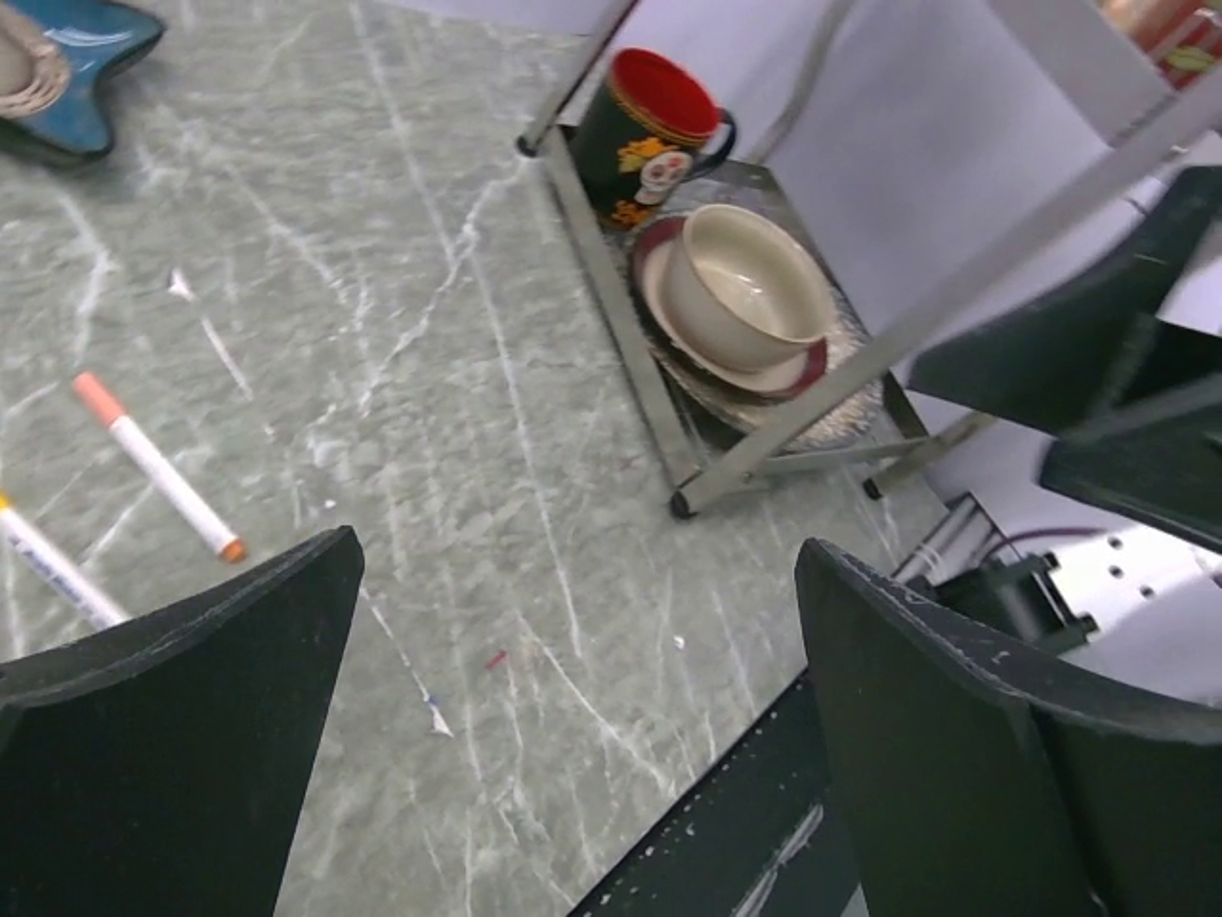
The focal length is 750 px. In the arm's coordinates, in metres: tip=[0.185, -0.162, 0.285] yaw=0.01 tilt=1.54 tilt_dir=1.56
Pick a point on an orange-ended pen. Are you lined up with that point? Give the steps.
Orange-ended pen: at (226, 545)
Where the gripper would land if lowered straight down: (283, 812)
Error right in the image: about -0.061 m
Error up in the image: about 0.115 m
Image right, in the arm's axes = (cos(yaw), sin(yaw)) = (cos(0.01), sin(0.01)) = (1.000, 0.010)
Image up, in the arm's axes = (-sin(yaw), cos(yaw)) = (-0.010, 1.000)
Move = error right * image right + error up * image up = -0.061 * (1.000, 0.010) + 0.115 * (-0.010, 1.000) = (-0.062, 0.114) m
New position = tip + move = (0.185, -0.162) + (-0.062, 0.114) = (0.123, -0.048) m
Length of the move = sqrt((-0.062)^2 + 0.114^2) = 0.130 m
Lined up (within 0.02 m)? 0.130 >= 0.02, so no
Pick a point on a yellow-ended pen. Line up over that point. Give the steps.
Yellow-ended pen: at (62, 574)
Where the gripper would land if lowered straight down: (283, 812)
Error right in the image: about -0.120 m
Error up in the image: about 0.081 m
Image right, in the arm's axes = (cos(yaw), sin(yaw)) = (cos(0.01), sin(0.01)) = (1.000, 0.010)
Image up, in the arm's axes = (-sin(yaw), cos(yaw)) = (-0.010, 1.000)
Move = error right * image right + error up * image up = -0.120 * (1.000, 0.010) + 0.081 * (-0.010, 1.000) = (-0.121, 0.080) m
New position = tip + move = (0.185, -0.162) + (-0.121, 0.080) = (0.064, -0.082) m
Length of the move = sqrt((-0.121)^2 + 0.080^2) = 0.145 m
Lined up to begin with (within 0.02 m)? 0.145 >= 0.02, so no
